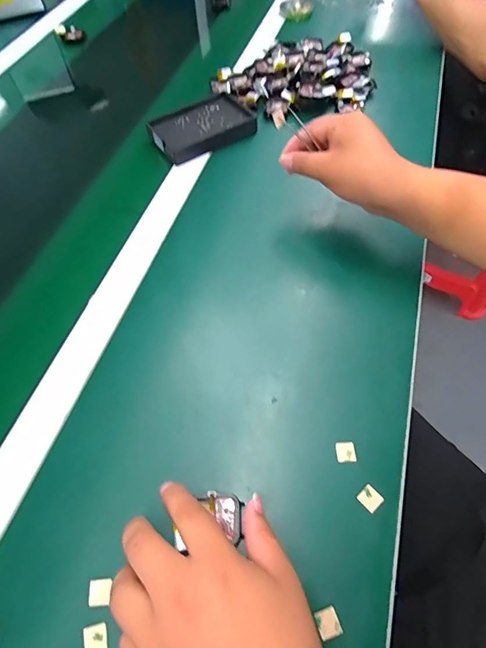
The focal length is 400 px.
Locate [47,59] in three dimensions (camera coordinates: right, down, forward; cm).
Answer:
(-45.8, -61.9, 92.6)

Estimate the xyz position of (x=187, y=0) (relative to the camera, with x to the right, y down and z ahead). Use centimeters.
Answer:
(-20.8, -121.2, 148.1)

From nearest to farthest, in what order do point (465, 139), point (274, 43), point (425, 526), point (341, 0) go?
1. point (425, 526)
2. point (274, 43)
3. point (341, 0)
4. point (465, 139)

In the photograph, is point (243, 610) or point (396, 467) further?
point (396, 467)

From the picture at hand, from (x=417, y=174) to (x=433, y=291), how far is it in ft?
3.16

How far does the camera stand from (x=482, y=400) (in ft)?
3.91

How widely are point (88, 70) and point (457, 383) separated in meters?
1.57

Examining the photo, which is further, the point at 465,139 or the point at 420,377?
the point at 420,377

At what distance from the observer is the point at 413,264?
44.2 centimetres

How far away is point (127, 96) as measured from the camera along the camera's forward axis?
142.1 centimetres

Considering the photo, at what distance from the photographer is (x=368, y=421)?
360 mm

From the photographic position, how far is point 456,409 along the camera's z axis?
1213mm

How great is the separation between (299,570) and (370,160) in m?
0.36

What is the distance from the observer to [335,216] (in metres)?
0.50

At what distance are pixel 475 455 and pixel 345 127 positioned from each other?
3.711 ft

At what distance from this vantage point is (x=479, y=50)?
63.6 centimetres

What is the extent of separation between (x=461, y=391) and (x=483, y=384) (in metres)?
0.06

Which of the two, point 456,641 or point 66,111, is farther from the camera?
point 66,111

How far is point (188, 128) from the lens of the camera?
0.57 meters

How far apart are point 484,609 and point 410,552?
8.6 centimetres

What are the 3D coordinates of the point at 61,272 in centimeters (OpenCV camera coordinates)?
(-24.5, -6.9, 53.4)

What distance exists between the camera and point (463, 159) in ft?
2.97

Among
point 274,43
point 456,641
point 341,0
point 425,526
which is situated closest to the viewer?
point 456,641
